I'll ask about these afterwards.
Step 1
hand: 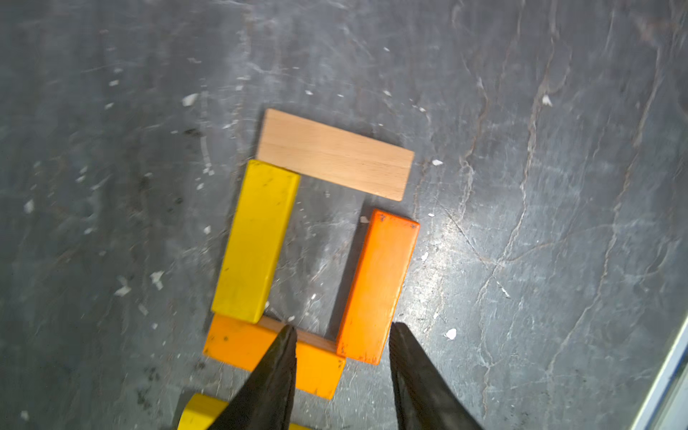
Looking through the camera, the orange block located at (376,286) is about 147 mm away.
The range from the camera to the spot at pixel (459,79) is 152 mm.
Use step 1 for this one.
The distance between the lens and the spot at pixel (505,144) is 156 mm.
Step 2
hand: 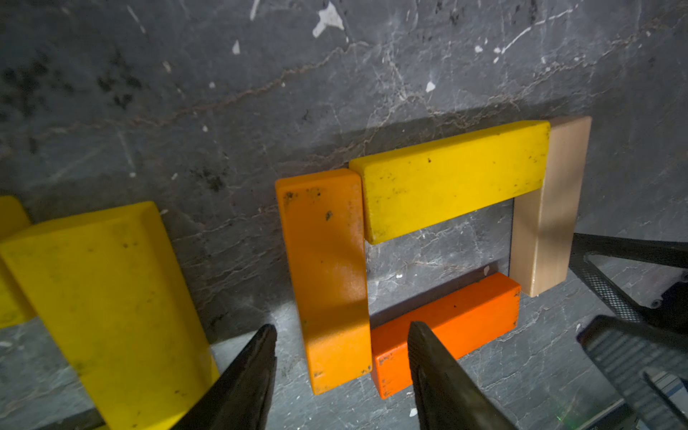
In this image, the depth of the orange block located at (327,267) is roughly 87 mm.
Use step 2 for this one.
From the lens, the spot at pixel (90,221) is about 62 mm away.
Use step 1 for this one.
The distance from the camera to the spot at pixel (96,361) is 161 mm.
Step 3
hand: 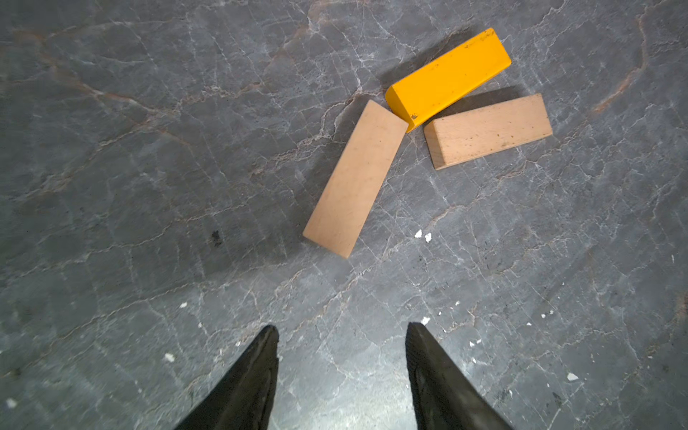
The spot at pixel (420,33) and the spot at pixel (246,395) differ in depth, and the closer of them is the spot at pixel (246,395).
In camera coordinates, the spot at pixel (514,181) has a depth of 178 mm.
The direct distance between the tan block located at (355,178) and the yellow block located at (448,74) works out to 93 mm.
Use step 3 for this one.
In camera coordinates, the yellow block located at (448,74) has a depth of 159 mm.
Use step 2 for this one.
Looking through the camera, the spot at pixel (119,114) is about 68 mm away.
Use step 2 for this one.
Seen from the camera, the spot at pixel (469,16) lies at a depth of 95 mm.
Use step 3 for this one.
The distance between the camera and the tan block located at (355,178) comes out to 143 mm.
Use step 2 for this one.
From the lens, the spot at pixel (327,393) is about 123 mm away.
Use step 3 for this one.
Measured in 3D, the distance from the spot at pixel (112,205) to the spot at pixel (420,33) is 222 mm.
